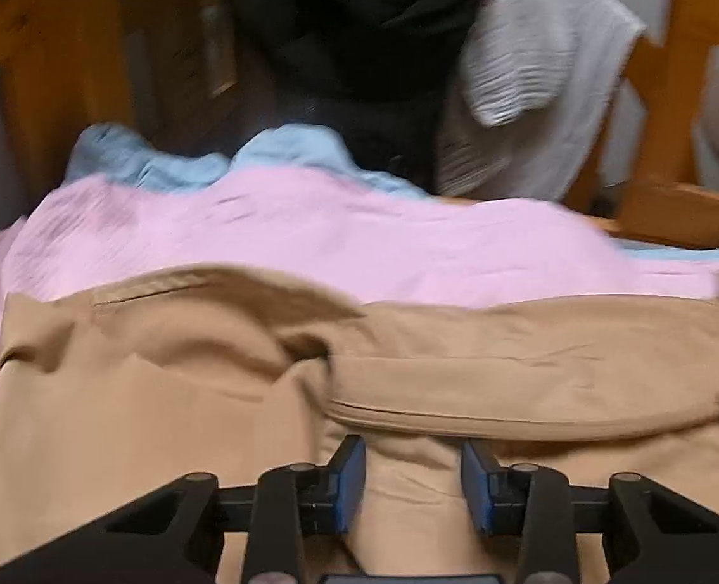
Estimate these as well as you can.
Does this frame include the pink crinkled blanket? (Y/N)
Y
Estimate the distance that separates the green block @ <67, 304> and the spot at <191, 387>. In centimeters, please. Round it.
No green block in view, so I can't say.
